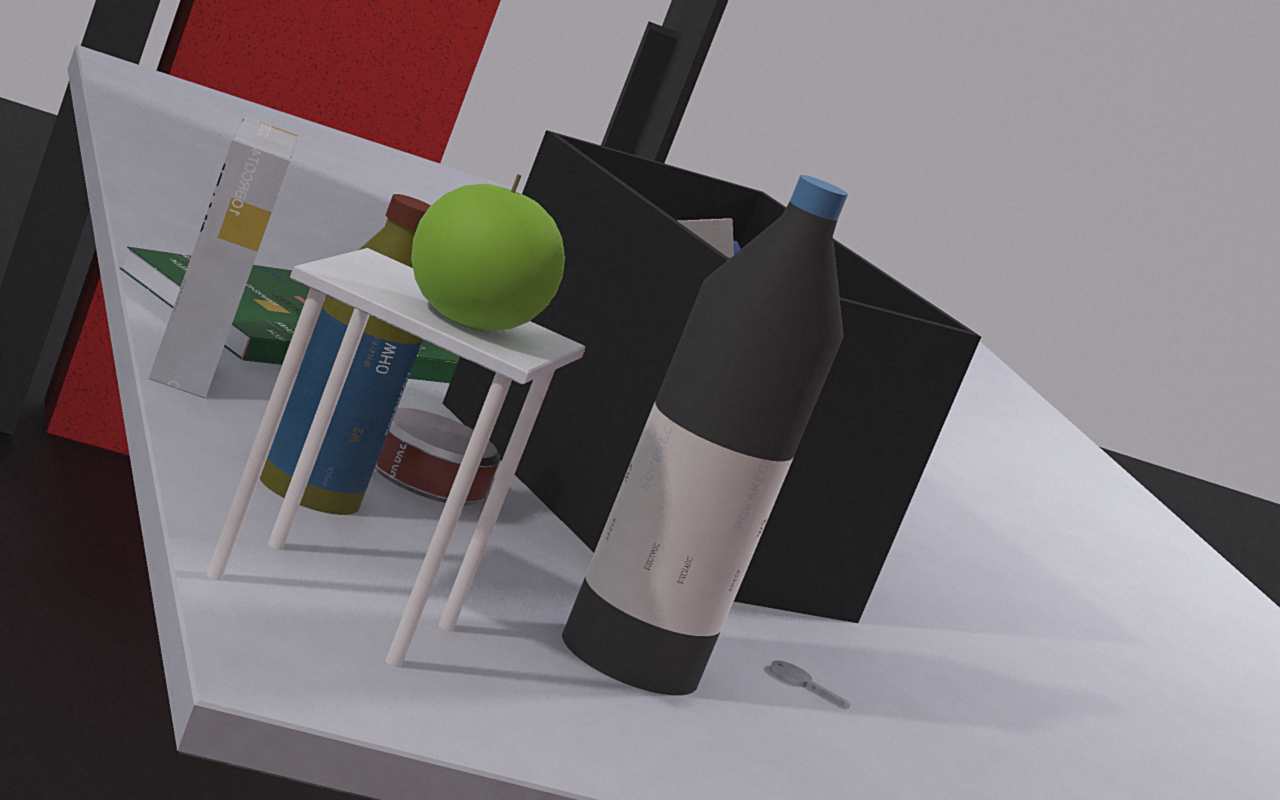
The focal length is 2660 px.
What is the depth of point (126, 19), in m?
3.86
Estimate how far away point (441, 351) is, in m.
2.05
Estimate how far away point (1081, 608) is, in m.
2.12
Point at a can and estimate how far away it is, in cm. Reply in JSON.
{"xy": [432, 456], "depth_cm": 174.0}
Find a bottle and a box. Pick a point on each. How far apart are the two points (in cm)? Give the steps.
Bottle: pixel (714, 453), depth ~ 152.6 cm
Box: pixel (223, 256), depth ~ 174.7 cm
Difference in the image plane ~ 34.1 cm
Depth difference = 174.7 - 152.6 = 22.1 cm
Distance = sqrt(difference in the image plane**2 + depth difference**2) = sqrt(34.1**2 + 22.1**2) = 40.6 cm
